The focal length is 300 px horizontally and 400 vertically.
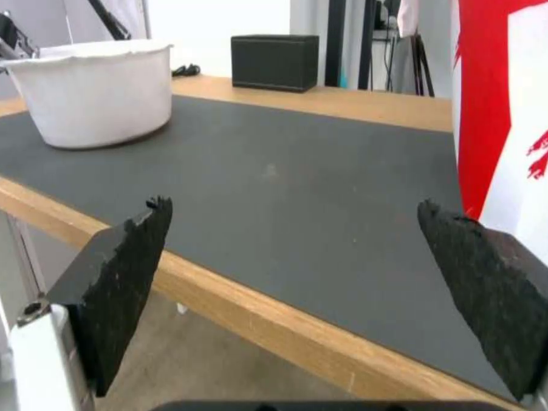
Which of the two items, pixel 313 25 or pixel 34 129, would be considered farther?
pixel 313 25

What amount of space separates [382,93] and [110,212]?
0.661 metres

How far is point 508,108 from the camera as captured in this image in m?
0.171

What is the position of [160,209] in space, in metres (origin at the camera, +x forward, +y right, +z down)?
(0.119, -0.046, 0.001)

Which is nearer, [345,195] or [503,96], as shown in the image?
[503,96]

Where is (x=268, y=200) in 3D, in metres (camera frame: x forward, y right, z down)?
(0.338, -0.007, -0.004)

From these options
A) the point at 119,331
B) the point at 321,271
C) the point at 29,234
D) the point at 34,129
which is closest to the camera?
the point at 119,331

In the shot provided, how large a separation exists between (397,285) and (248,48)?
0.644 m

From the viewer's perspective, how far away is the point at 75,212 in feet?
1.060

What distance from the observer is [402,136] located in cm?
49.5

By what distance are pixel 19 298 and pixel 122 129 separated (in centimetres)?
48.9

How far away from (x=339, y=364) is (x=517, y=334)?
124 millimetres

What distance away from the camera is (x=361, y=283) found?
0.237 meters

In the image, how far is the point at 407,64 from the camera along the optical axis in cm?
251.2

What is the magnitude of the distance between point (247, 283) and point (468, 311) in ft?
0.542

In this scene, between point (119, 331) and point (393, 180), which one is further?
point (393, 180)

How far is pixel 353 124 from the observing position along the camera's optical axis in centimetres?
54.2

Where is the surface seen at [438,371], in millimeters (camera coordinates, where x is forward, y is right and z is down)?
(177, 99, 75)

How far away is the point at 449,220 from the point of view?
107 millimetres

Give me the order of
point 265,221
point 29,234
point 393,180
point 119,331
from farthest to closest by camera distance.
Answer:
point 29,234
point 393,180
point 265,221
point 119,331

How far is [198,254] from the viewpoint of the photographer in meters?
0.267

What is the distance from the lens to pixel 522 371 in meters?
0.080

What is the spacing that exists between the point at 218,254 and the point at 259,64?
57.2cm
